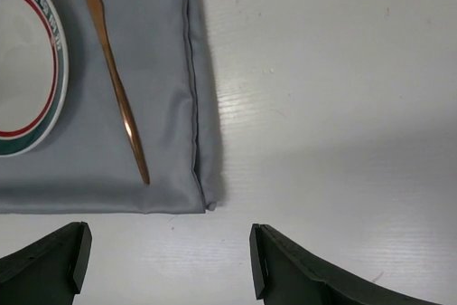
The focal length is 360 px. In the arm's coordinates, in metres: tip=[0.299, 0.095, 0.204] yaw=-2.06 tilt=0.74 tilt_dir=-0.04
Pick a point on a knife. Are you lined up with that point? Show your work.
Knife: at (116, 80)
Spot straight below the gripper: (254, 164)
Offset right in the picture ≈ -0.134 m
Offset up in the picture ≈ 0.076 m
Picture right, in the arm's axes = (cos(yaw), sin(yaw)) = (cos(-2.06), sin(-2.06)) = (-0.470, -0.883)
Picture up, in the arm's axes = (-sin(yaw), cos(yaw)) = (0.883, -0.470)
Move = offset right * picture right + offset up * picture up = -0.134 * (-0.470, -0.883) + 0.076 * (0.883, -0.470) = (0.130, 0.083) m
Goal = tip + move = (0.299, 0.095) + (0.130, 0.083) = (0.429, 0.178) m
Distance to move = sqrt(0.130^2 + 0.083^2) = 0.154 m
Lined up (within 0.02 m)? 0.154 >= 0.02, so no
